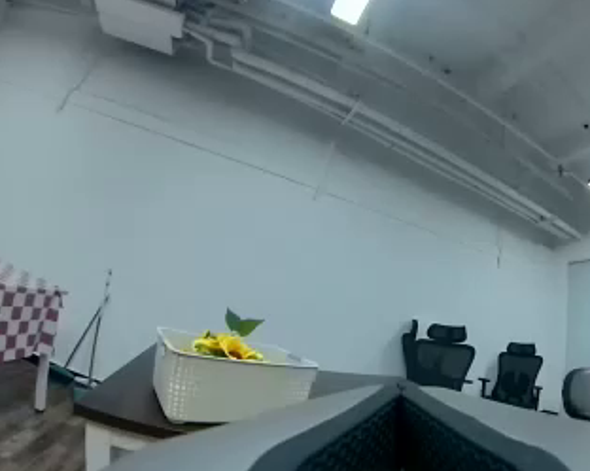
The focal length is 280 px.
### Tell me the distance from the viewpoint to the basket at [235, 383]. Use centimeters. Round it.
approx. 58 centimeters

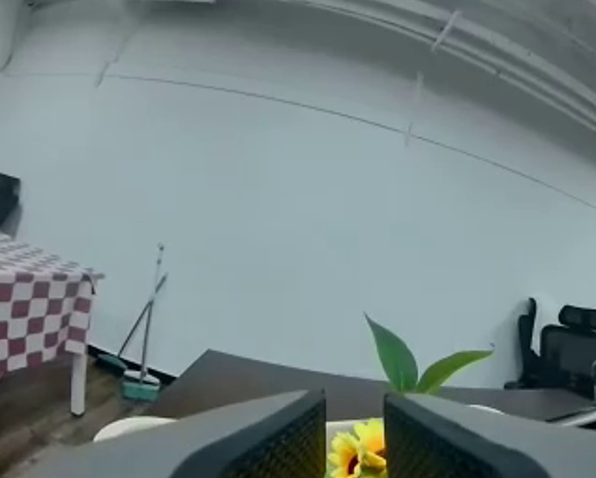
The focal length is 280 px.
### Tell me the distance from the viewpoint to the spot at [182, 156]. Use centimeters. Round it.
approx. 192 centimeters

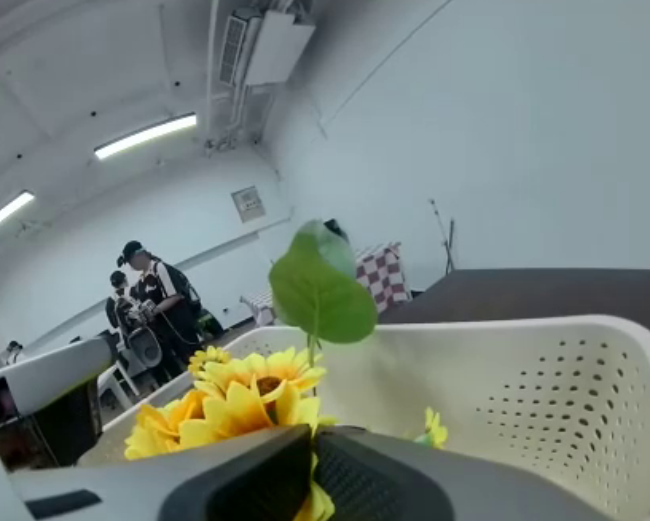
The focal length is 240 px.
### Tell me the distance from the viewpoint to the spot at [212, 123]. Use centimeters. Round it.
approx. 311 centimeters

